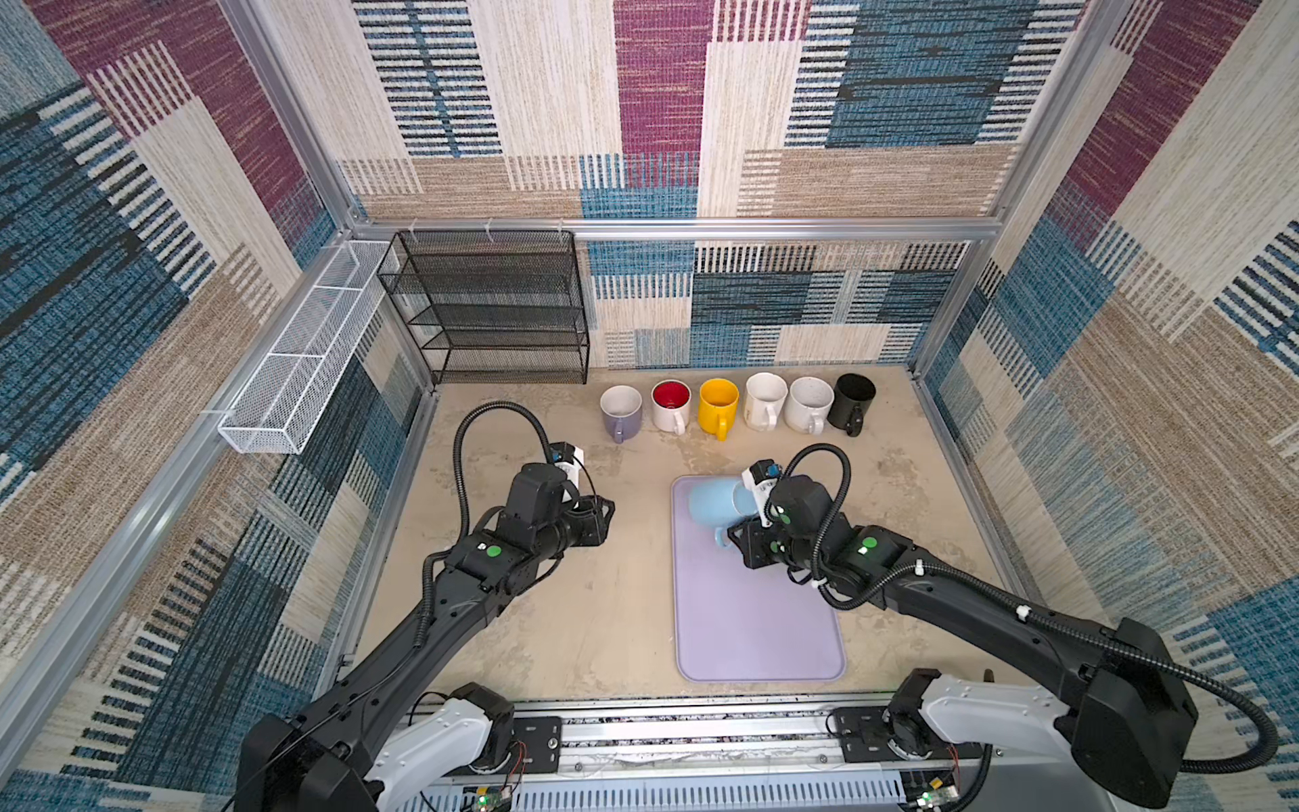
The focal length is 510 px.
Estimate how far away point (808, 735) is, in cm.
76.9
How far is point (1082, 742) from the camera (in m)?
0.44
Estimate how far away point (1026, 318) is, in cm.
91.8
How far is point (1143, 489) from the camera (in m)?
0.70
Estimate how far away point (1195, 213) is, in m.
0.62
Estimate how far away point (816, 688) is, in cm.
80.3
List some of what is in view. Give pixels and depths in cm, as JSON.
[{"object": "purple mug", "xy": [621, 404], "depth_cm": 109.7}, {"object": "white speckled mug", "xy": [810, 398], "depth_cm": 111.1}, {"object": "white tall mug", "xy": [766, 390], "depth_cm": 107.8}, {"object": "yellow mug", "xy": [719, 396], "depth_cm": 109.2}, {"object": "black mug", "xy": [854, 392], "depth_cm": 107.0}, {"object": "white mug dark rim", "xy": [671, 398], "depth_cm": 110.3}]
